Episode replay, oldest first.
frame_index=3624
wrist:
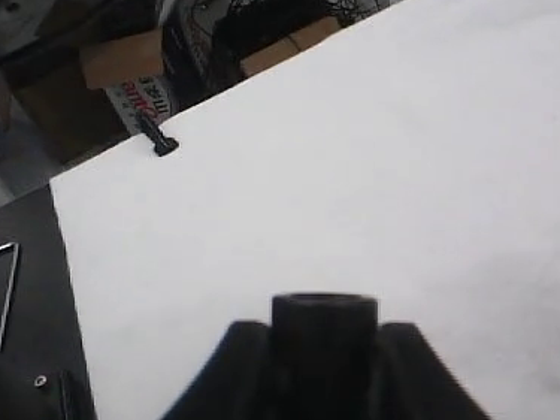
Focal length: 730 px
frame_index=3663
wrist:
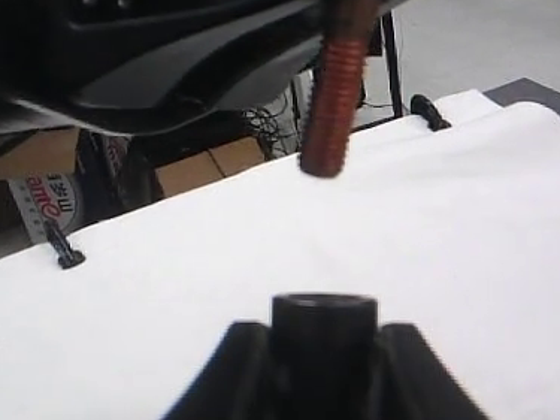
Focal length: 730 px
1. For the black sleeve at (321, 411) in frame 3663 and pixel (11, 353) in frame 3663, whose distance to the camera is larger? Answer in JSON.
{"value": "pixel (11, 353) in frame 3663"}
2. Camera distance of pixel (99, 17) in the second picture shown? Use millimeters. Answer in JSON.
{"value_mm": 152}
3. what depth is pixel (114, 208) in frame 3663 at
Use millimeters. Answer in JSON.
{"value_mm": 2256}
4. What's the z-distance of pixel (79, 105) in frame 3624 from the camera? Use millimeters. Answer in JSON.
{"value_mm": 2365}
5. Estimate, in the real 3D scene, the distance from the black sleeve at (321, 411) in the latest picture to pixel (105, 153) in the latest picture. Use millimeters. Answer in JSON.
{"value_mm": 2152}
